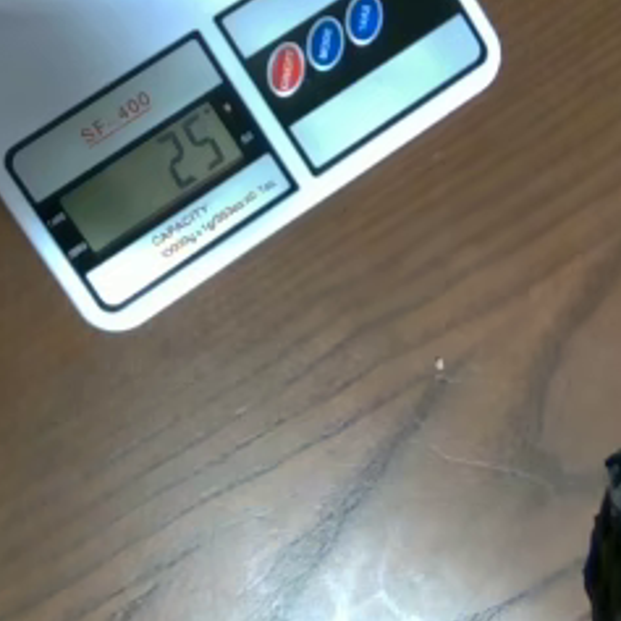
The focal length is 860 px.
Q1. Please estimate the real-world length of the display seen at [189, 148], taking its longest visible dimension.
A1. That's around 5 centimetres.

